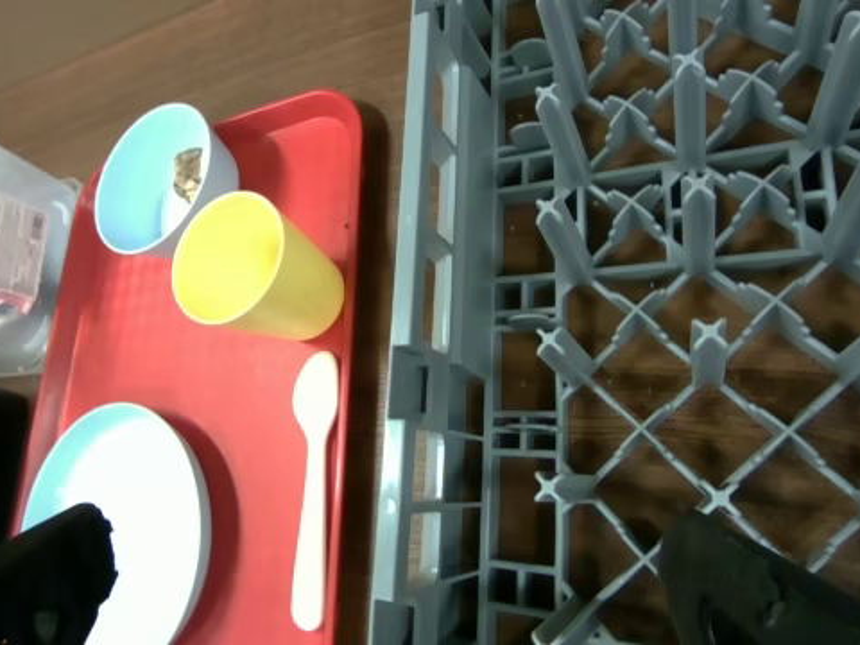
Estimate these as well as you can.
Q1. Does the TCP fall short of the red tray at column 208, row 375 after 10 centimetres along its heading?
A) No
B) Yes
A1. B)

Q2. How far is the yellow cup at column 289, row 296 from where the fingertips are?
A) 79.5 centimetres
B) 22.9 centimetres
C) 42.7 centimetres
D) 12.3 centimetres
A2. B)

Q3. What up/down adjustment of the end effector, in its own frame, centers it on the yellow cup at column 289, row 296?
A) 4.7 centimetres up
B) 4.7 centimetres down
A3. B)

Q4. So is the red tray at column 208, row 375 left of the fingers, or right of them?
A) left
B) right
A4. A)

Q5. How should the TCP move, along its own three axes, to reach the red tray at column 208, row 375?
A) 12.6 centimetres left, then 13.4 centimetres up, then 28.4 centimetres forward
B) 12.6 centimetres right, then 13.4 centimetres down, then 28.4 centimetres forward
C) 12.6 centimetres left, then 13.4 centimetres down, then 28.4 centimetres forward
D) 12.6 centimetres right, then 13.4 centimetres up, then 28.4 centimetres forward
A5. C)

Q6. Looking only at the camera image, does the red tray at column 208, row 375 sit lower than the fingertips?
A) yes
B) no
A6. B)

